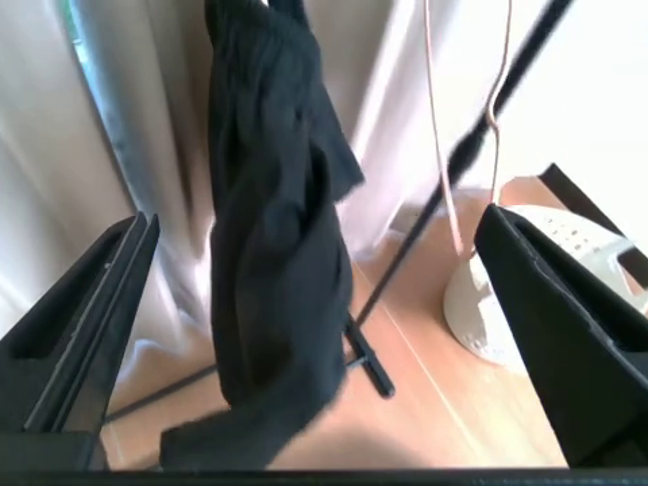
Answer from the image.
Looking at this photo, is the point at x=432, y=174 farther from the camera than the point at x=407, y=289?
No
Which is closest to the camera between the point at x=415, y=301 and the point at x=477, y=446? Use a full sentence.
Of the two, the point at x=415, y=301 and the point at x=477, y=446, the one nearest the camera is the point at x=477, y=446.
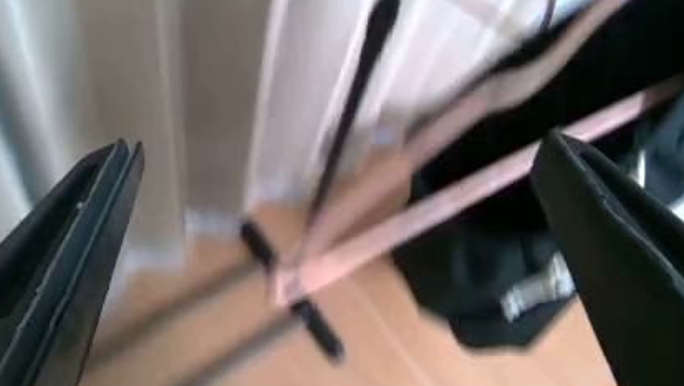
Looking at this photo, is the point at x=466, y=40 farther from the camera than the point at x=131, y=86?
Yes
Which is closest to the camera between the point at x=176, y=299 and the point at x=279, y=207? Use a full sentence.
Of the two, the point at x=176, y=299 and the point at x=279, y=207, the one nearest the camera is the point at x=176, y=299.
